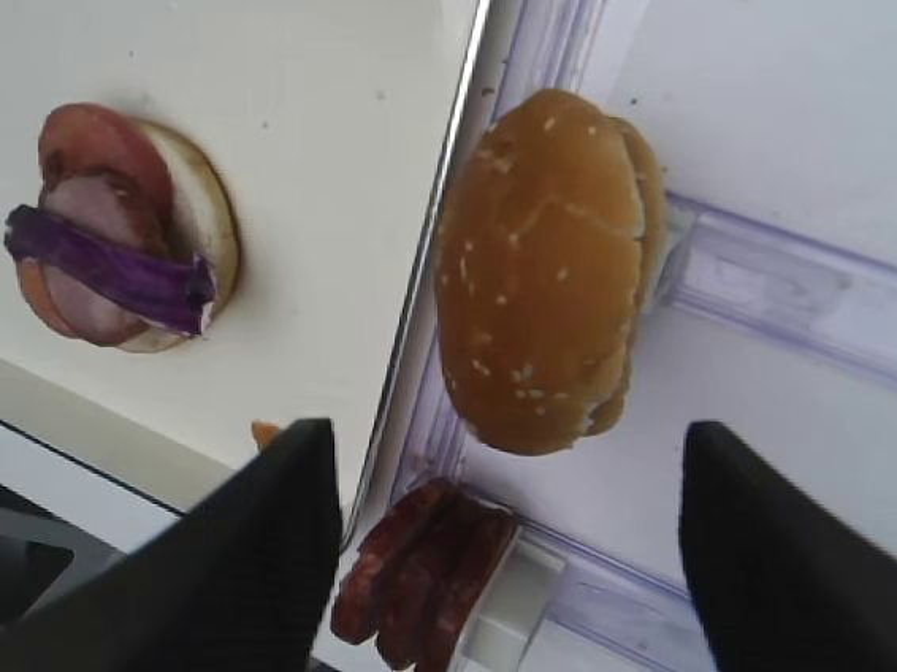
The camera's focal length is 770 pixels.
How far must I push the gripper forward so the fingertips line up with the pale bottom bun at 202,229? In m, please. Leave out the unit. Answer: 0.166
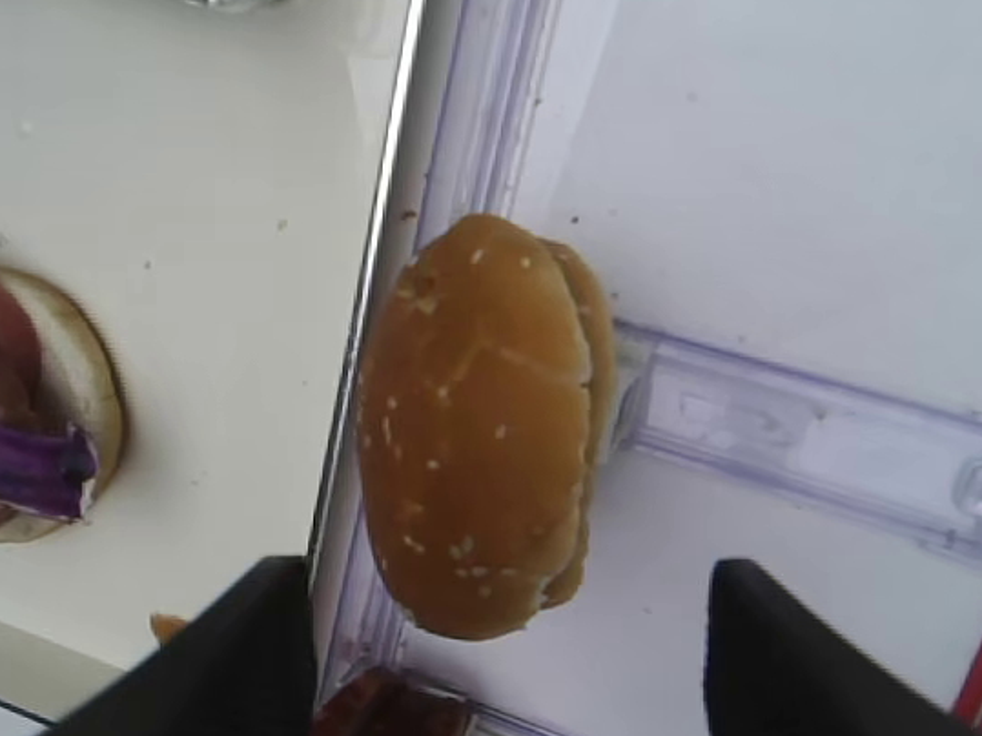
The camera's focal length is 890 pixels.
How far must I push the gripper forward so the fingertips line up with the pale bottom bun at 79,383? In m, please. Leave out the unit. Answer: 0.153
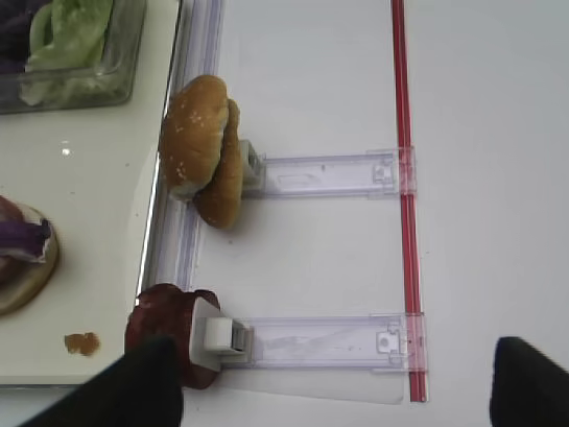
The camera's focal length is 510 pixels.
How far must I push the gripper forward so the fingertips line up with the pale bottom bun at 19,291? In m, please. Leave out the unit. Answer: 0.225
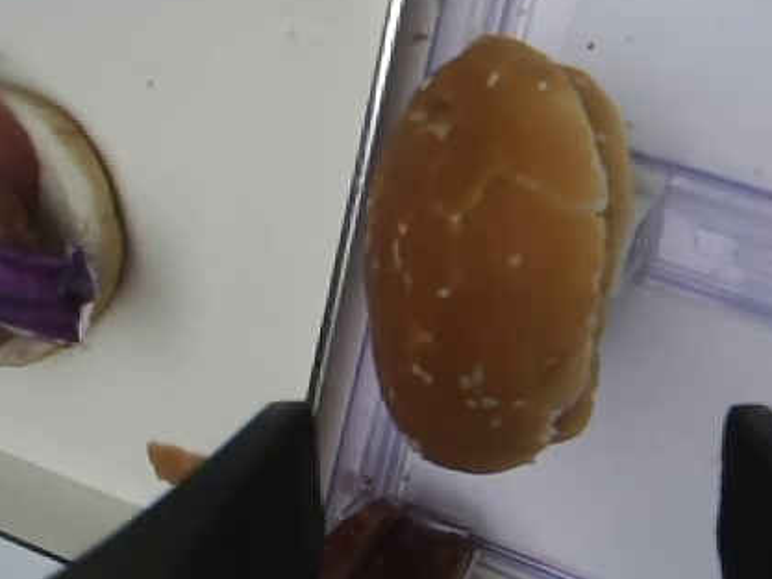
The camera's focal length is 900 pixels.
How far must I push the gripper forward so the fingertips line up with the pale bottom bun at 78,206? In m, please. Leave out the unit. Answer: 0.153
